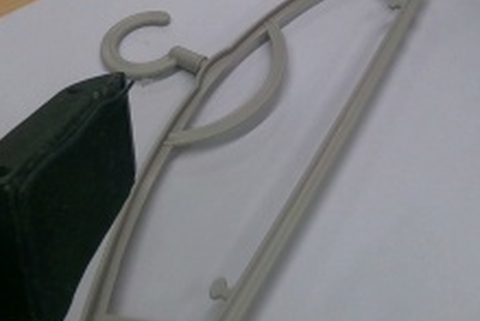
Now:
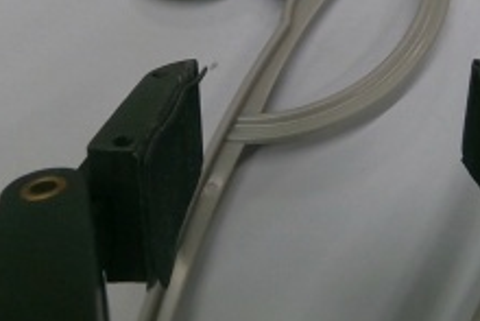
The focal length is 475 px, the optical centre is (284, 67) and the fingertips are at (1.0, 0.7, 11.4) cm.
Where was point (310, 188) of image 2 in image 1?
[209, 169]
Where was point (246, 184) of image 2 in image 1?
[173, 170]
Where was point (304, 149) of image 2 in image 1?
[206, 150]
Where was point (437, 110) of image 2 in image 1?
[280, 128]
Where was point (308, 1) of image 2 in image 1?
[209, 75]
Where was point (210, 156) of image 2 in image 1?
[153, 152]
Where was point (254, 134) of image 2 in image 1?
[178, 140]
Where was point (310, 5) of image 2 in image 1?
[210, 77]
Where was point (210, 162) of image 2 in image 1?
[152, 156]
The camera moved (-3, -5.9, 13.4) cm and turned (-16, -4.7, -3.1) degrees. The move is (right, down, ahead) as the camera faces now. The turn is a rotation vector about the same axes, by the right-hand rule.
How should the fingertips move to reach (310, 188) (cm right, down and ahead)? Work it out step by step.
Same point in image 1: (209, 169)
Lens distortion: small
With the camera's turn undone = (209, 169) rotated by (16, 4.7, 3.1) degrees = (248, 31)
Parallax in y = 31 - 188 = -157 px
Pixels from centre = 31 - 67 = -36 px
Depth = (focal length * move down - pixels from centre * move ahead) / parallax = (475 * (-5.9) - (-36) * 13.4) / (-157) = (-2802.5 - (-482.4)) / (-157) = -2320.1 / (-157) = 14.8 cm
Right of the camera = (x - centre x) * depth / focal length = (310 - 284) * 14.8 / 475 = 0.8 cm
Down from the camera = (y - centre y) * depth / focal length = (188 - 67) * 14.8 / 475 = 3.8 cm
Offset = (right, down, depth) - fingertips = (0.8, 3.8, 14.8) - (1.0, 0.7, 11.4) = (-0.2, 3.1, 3.4) cm
If I closed now, would that point be between the fingertips? no
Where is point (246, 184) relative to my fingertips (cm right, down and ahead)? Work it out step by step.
Same point in image 1: (173, 170)
Lens distortion: small
With the camera's turn undone = (173, 170) rotated by (16, 4.7, 3.1) degrees = (214, 30)
Parallax in y = 30 - 184 = -154 px
Pixels from centre = 30 - 67 = -37 px
Depth = (focal length * move down - pixels from centre * move ahead) / parallax = (475 * (-5.9) - (-37) * 13.4) / (-154) = (-2802.5 - (-495.8)) / (-154) = -2306.7 / (-154) = 15.0 cm
Right of the camera = (x - centre x) * depth / focal length = (246 - 284) * 15.0 / 475 = -1.2 cm
Down from the camera = (y - centre y) * depth / focal length = (184 - 67) * 15.0 / 475 = 3.7 cm
Offset = (right, down, depth) - fingertips = (-1.2, 3.7, 15.0) - (1.0, 0.7, 11.4) = (-2.2, 3.0, 3.6) cm
If I closed now, would that point be between the fingertips? no
